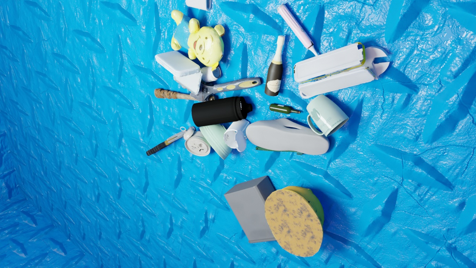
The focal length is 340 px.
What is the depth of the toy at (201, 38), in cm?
114.2
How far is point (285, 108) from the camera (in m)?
1.08
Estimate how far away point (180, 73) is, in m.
1.16
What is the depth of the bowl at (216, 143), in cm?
125.3
